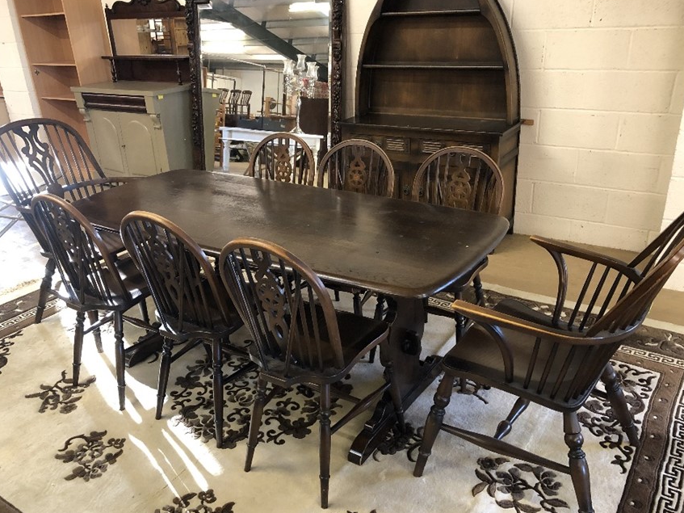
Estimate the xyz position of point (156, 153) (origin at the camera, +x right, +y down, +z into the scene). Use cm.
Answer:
(-157, -87, 466)

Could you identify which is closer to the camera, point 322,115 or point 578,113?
point 578,113

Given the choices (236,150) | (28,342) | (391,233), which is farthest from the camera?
(236,150)

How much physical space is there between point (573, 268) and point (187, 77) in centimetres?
348

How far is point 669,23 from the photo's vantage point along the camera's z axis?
300 cm

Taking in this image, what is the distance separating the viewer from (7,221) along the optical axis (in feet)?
14.2

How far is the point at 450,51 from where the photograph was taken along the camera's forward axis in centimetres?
358

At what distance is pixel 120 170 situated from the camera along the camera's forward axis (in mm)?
4913

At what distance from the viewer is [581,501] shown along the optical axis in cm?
153

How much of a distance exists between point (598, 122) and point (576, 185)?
0.41 meters

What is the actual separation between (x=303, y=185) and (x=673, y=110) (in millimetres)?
2174

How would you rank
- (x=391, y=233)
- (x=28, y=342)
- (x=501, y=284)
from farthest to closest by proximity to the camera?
(x=501, y=284) → (x=28, y=342) → (x=391, y=233)

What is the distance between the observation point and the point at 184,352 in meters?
2.25

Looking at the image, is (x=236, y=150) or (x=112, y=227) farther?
(x=236, y=150)

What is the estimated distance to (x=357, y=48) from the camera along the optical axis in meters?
3.90

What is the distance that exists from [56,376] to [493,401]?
1849 millimetres

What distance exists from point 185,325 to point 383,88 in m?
2.57

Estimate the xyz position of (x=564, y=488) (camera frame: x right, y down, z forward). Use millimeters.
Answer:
(707, 735, 1739)

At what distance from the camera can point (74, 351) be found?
2291mm

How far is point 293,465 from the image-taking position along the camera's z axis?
1.86 metres

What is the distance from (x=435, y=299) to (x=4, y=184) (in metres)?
2.28

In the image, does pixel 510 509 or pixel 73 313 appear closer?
pixel 510 509

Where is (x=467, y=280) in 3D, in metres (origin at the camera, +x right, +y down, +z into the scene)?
(0.47, 0.09, 2.09)
